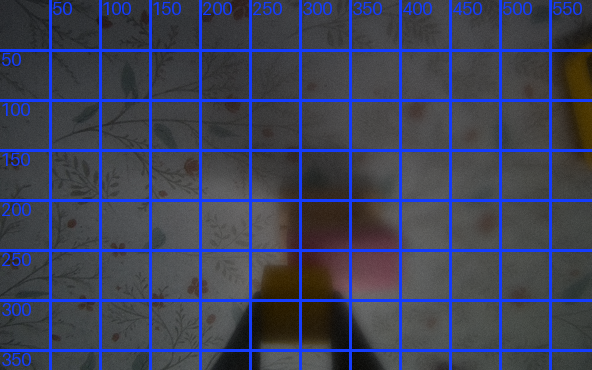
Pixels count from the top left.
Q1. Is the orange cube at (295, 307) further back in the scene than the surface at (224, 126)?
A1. No.

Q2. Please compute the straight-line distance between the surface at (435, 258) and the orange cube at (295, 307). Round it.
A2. 15 cm.

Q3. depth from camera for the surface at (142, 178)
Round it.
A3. 16 cm.

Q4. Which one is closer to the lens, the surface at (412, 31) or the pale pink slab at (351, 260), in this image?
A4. The pale pink slab at (351, 260).

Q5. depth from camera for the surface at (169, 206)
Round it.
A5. 16 cm.

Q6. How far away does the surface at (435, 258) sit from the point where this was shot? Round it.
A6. 17 cm.

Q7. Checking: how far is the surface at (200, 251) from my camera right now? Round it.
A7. 17 cm.

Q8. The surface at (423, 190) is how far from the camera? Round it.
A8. 17 cm.

